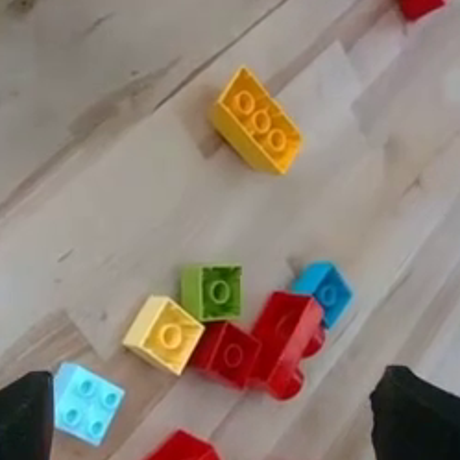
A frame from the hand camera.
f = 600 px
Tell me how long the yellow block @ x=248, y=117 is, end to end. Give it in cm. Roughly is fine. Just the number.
6
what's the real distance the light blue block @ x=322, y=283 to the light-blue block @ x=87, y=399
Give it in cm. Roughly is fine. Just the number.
18
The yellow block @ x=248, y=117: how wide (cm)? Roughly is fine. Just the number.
4
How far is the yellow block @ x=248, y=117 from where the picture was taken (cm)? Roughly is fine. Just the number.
36
